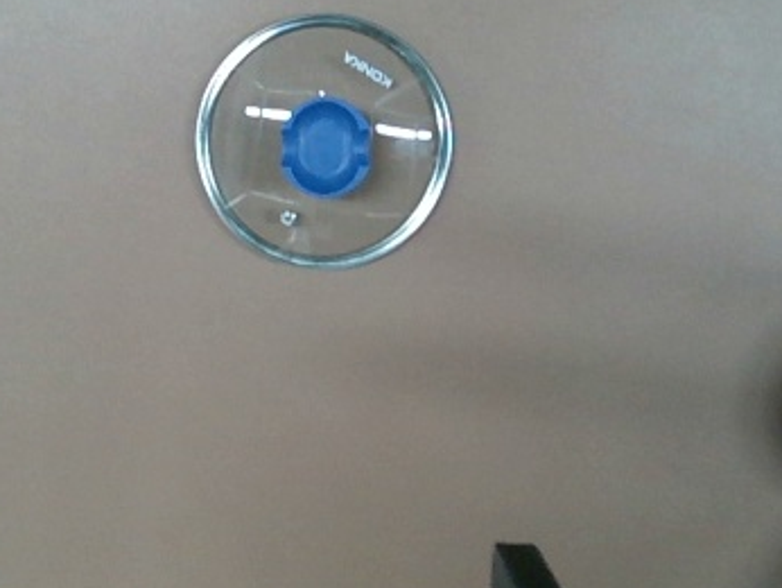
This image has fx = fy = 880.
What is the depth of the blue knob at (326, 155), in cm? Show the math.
True size ≈ 6.2 cm
Edges: (326, 98), (326, 197)
Size in the image = 197 - 98 = 99 px
Distance = focal length × true size / size in the image = 880 × 6.2 / 99 = 55.1 cm
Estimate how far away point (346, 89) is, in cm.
59.2
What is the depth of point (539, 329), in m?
0.624
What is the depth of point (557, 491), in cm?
64.7
